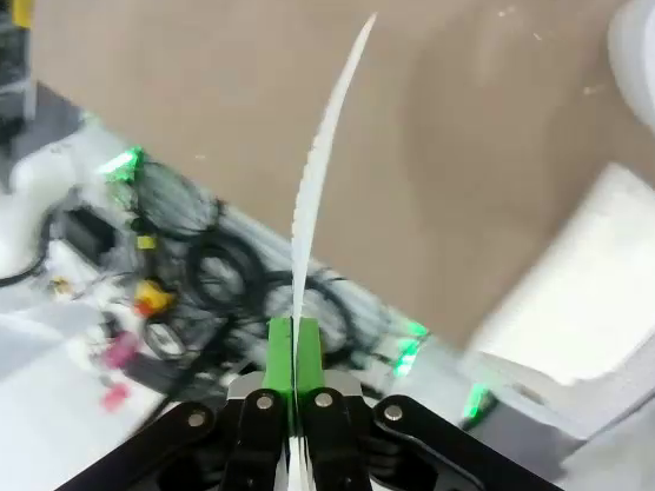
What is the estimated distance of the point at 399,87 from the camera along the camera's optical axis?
16.34 inches

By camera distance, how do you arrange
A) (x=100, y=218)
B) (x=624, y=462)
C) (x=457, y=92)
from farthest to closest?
(x=624, y=462), (x=100, y=218), (x=457, y=92)

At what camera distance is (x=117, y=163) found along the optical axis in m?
0.78

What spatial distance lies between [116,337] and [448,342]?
92.6 centimetres

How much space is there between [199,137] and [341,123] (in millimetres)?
211

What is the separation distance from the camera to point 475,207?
1.454ft

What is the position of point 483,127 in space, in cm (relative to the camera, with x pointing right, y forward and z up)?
(15.6, 39.8, 11.8)

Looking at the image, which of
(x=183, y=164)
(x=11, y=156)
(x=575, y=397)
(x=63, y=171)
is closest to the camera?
(x=575, y=397)

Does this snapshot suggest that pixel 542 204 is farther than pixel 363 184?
No

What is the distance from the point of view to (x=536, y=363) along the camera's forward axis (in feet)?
1.58

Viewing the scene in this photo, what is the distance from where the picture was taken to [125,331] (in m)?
1.06

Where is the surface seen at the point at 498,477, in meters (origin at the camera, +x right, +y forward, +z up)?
(0.037, 0.077, -0.050)

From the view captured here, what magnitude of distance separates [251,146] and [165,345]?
68.6cm

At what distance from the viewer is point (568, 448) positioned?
162.8 cm

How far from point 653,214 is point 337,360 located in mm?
619

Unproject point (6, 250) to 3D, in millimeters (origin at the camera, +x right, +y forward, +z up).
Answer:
(-550, 589, -8)

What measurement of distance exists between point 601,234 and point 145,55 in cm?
60.5

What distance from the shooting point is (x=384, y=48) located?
0.40 m

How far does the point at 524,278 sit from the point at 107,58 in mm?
659

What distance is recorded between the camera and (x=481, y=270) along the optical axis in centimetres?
47.6

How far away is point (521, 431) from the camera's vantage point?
169.9cm

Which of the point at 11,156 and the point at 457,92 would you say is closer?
the point at 457,92

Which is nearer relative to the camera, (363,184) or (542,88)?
(542,88)
